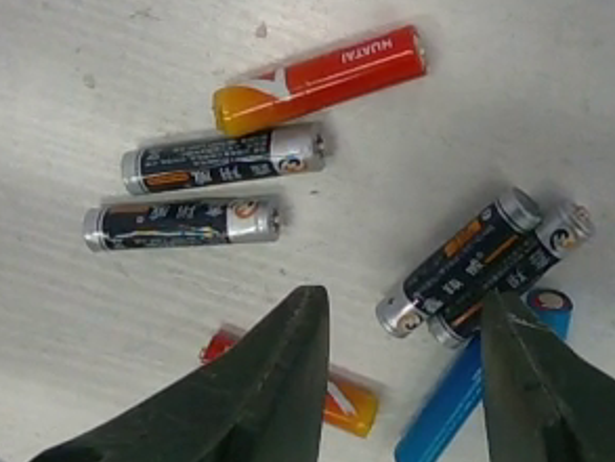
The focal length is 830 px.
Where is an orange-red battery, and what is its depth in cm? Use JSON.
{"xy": [341, 74], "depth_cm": 15.8}
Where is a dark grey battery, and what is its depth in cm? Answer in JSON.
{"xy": [467, 259], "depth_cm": 17.0}
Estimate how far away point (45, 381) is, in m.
0.210
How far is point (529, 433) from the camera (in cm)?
8.6
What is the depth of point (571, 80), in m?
0.164
